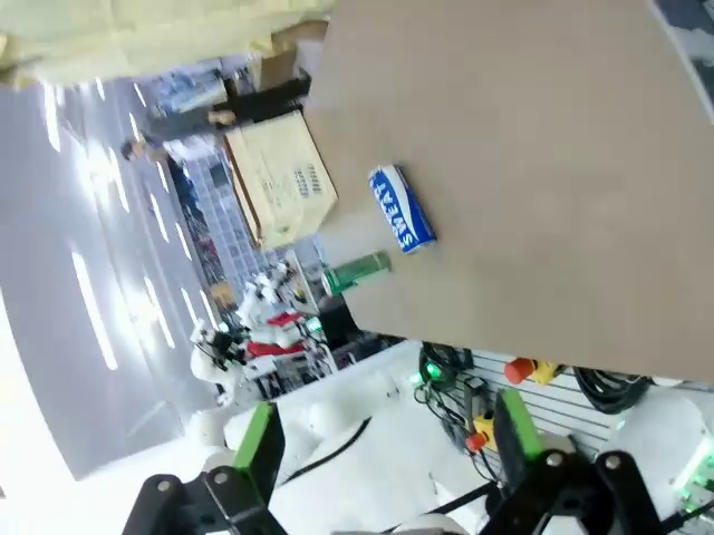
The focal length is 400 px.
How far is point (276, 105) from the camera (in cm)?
262.7
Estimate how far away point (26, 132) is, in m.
2.034
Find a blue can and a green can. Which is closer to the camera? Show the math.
Blue can: pixel (397, 201), depth ≈ 55.1 cm
Green can: pixel (340, 278), depth ≈ 72.6 cm
Compare the depths: 55.1 < 72.6
Answer: blue can
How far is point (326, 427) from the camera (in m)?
0.982
